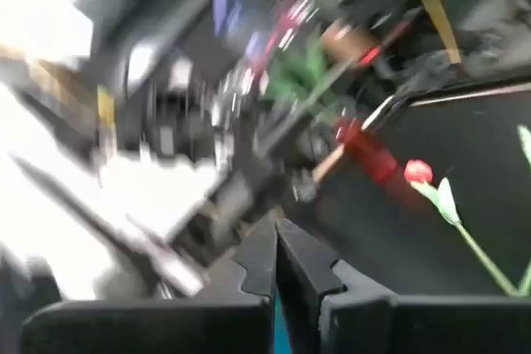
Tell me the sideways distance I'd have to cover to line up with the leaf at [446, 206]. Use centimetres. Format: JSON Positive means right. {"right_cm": 22.1}
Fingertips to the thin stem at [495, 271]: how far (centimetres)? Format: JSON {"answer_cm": 27.1}
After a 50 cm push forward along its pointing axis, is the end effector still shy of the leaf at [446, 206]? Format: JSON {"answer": false}
